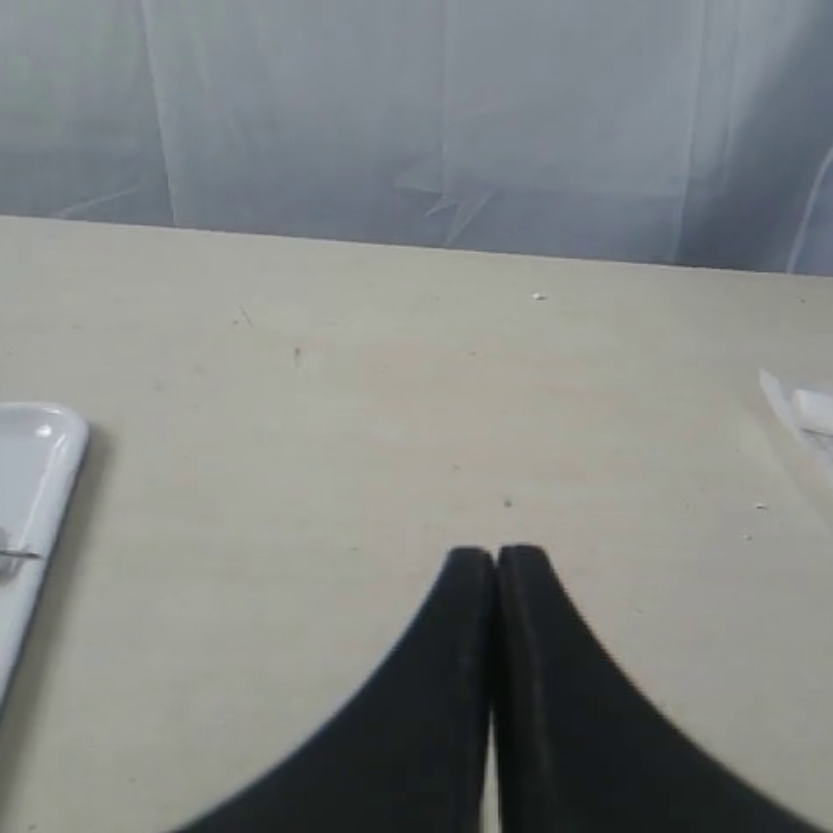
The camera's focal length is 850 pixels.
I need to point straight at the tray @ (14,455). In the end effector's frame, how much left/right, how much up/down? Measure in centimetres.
left: 22.8 cm, then down: 10.5 cm

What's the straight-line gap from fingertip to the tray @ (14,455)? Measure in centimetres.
approximately 37.2 cm

